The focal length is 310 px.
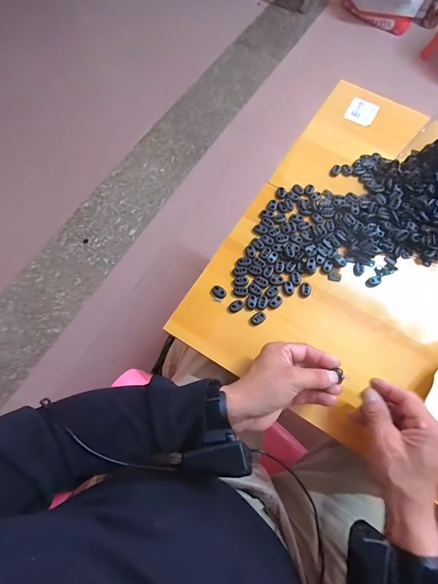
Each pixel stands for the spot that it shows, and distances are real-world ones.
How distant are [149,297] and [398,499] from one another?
0.828 metres

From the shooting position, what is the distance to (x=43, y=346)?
89.1 cm

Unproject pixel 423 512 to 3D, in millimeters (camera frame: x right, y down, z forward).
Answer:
(189, 203, 289)

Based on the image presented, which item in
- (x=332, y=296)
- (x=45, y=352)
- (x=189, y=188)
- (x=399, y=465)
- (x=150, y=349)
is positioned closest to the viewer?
(x=399, y=465)

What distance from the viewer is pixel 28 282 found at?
973 millimetres

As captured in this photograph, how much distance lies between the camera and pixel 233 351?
435 mm

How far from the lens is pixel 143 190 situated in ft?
3.663

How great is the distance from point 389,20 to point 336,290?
177.2 centimetres

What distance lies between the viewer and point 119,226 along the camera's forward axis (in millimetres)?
1066

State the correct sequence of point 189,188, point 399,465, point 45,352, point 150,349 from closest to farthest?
point 399,465, point 45,352, point 150,349, point 189,188

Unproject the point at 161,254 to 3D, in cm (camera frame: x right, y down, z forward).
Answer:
(-19.0, -12.2, 102.8)

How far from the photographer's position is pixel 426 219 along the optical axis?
0.472m

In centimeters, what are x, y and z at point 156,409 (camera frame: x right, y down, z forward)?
(-6.8, 12.8, 34.3)

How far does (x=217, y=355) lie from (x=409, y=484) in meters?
0.247

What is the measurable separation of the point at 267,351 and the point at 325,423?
0.401 feet

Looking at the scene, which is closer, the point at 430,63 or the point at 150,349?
the point at 150,349

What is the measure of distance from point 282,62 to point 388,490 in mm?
1590

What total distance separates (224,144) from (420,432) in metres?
1.179

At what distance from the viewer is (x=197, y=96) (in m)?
1.278

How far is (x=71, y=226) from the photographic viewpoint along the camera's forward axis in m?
1.050

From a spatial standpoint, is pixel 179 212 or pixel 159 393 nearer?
pixel 159 393

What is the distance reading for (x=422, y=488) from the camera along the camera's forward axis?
29.4 centimetres

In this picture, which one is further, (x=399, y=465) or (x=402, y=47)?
(x=402, y=47)
